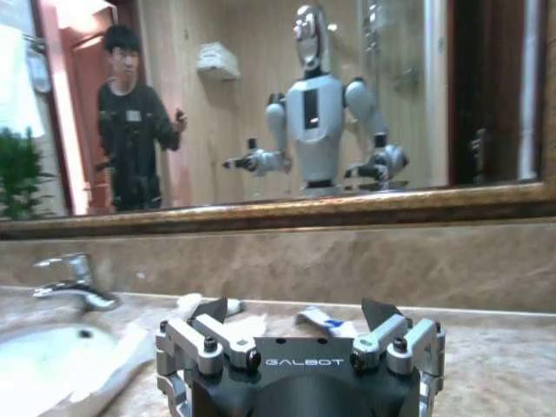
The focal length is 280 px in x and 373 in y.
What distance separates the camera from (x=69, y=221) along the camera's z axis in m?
0.800

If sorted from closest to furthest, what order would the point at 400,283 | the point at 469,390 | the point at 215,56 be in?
the point at 469,390 < the point at 400,283 < the point at 215,56

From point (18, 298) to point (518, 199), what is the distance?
1.305 m

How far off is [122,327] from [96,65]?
2.337 m

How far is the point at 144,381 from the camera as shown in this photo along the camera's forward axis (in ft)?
1.544

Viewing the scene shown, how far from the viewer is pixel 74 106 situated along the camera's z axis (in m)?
2.330

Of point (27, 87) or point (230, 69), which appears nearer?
point (27, 87)

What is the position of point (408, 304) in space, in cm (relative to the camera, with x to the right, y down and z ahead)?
(25.6, 13.4, 55.9)

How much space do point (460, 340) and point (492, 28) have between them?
1.245 metres

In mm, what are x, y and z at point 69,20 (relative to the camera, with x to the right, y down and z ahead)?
(-1760, -1217, 2347)

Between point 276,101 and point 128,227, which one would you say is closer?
point 128,227

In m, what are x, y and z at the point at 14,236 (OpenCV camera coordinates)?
(-0.821, 0.051, 0.871)

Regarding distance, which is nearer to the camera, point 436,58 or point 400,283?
point 400,283

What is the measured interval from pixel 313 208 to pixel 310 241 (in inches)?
2.18

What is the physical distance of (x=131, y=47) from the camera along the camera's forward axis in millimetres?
1687

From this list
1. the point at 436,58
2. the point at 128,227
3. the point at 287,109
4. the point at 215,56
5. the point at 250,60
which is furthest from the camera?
the point at 250,60

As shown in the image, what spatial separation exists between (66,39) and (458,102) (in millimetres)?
2921

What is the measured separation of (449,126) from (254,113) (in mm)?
2157

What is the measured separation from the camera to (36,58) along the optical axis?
158.0cm

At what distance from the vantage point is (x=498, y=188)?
498mm

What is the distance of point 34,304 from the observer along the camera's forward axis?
2.680 ft

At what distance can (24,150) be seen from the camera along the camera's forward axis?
1.222m

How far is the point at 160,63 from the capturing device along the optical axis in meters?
2.346
